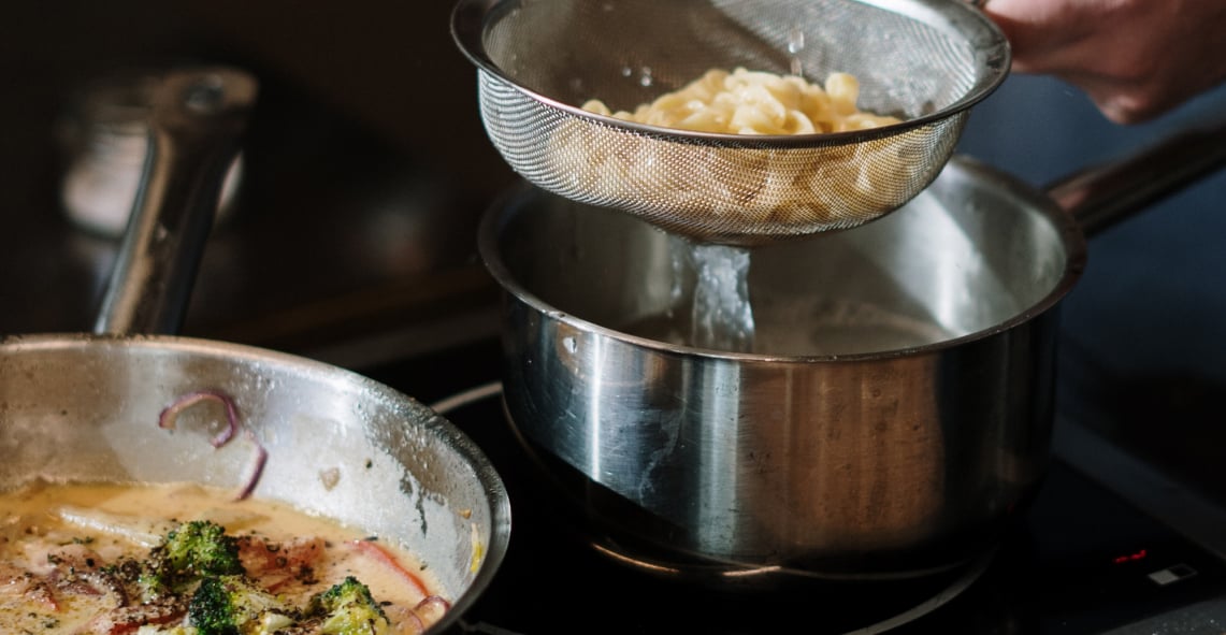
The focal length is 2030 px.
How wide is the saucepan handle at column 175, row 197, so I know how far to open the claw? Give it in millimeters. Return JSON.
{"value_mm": 29}
